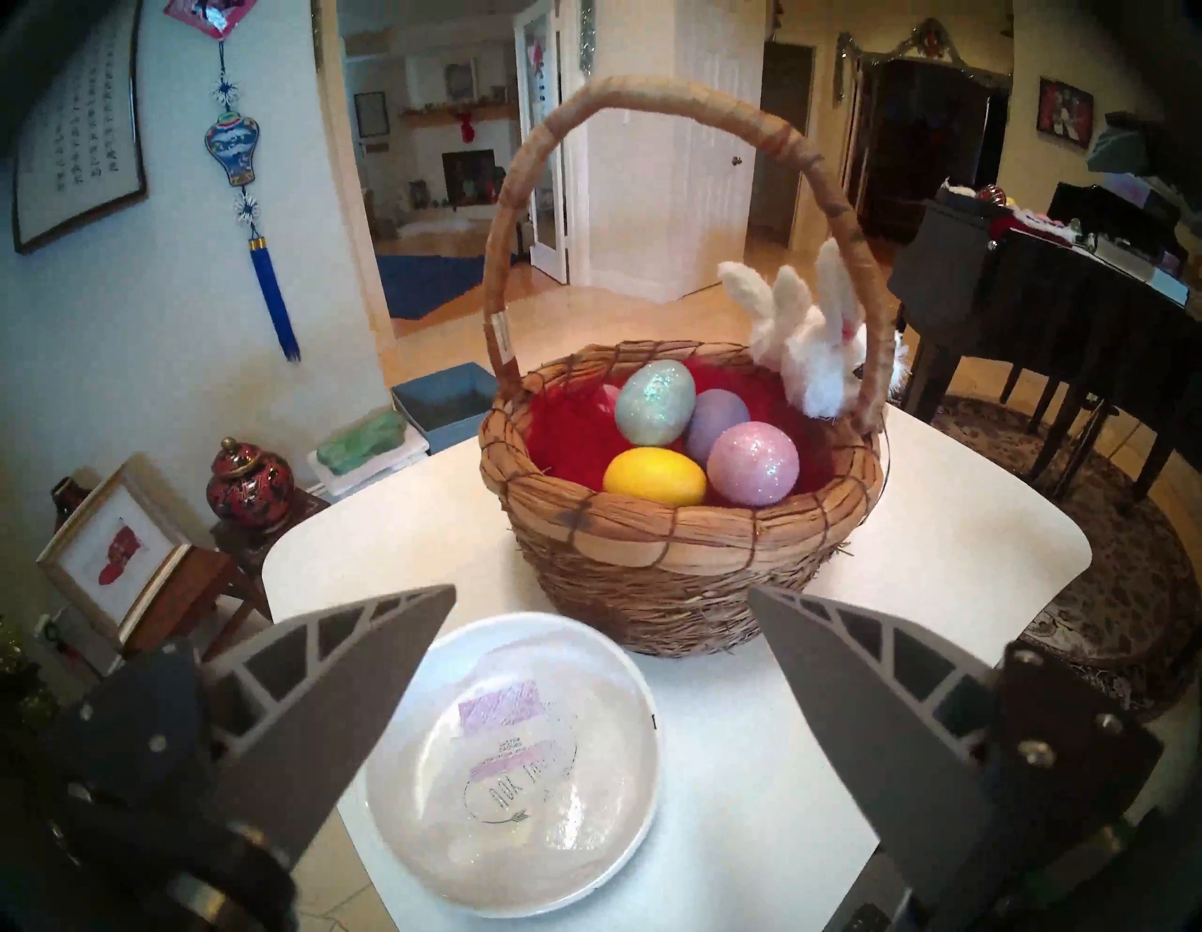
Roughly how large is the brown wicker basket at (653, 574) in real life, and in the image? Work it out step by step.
Physical span ≈ 28.8 cm
Edges: (678, 656), (694, 84)
Span in pixels = sqrt((694 - 678)^2 + (656 - 84)^2) = 572 px
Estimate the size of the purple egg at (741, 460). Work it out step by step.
Physical span ≈ 4.1 cm
Edges: (710, 452), (798, 475)
Span in pixels = sqrt((798 - 710)^2 + (475 - 452)^2) = 91 px
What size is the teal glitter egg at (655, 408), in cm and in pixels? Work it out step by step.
Physical span ≈ 4.6 cm
Edges: (655, 361), (655, 446)
Span in pixels = 446 - 361 = 85 px
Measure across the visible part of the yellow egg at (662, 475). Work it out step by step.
Physical span ≈ 5.0 cm
Edges: (609, 464), (706, 485)
Span in pixels = sqrt((706 - 609)^2 + (485 - 464)^2) = 99 px
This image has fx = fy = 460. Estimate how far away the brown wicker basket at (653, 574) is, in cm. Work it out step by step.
Depth = focal length * physical span / span in pixels = 460 * 28.8 / 572 = 23.2 cm
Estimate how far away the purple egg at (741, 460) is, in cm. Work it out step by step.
Depth = focal length * physical span / span in pixels = 460 * 4.1 / 91 = 20.7 cm
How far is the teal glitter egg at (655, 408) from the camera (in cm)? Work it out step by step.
Depth = focal length * physical span / span in pixels = 460 * 4.6 / 85 = 24.9 cm
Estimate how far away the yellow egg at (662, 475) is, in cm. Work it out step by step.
Depth = focal length * physical span / span in pixels = 460 * 5.0 / 99 = 23.2 cm
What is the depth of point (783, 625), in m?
0.10
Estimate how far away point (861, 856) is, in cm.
18.4
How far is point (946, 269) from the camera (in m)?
1.11
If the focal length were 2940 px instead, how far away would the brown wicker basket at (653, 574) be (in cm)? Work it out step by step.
Depth = focal length * physical span / span in pixels = 2940 * 28.8 / 572 = 148.0 cm
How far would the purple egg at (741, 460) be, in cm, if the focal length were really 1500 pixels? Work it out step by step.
Depth = focal length * physical span / span in pixels = 1500 * 4.1 / 91 = 67.6 cm
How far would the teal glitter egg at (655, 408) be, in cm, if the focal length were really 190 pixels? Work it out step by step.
Depth = focal length * physical span / span in pixels = 190 * 4.6 / 85 = 10.3 cm
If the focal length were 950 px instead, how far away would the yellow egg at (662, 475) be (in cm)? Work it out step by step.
Depth = focal length * physical span / span in pixels = 950 * 5.0 / 99 = 48.0 cm
